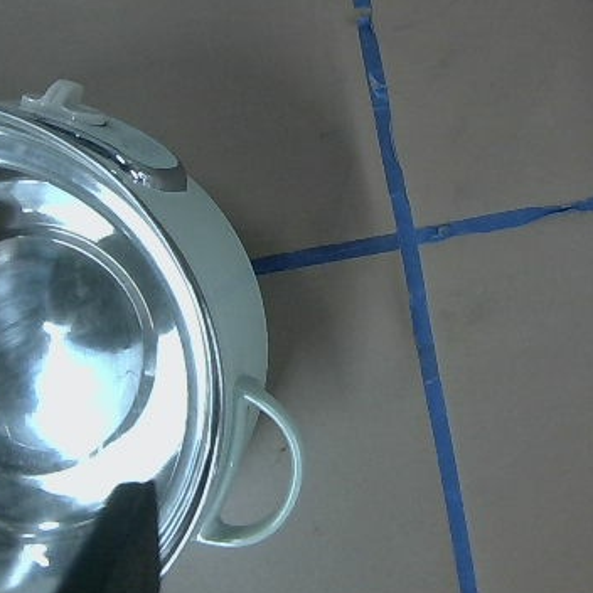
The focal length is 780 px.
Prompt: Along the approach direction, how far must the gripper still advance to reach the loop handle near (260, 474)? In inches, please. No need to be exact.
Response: 11 in

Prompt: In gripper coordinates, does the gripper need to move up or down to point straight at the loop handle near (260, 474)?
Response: Down

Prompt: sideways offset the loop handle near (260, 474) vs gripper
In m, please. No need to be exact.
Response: Left: 0.05 m

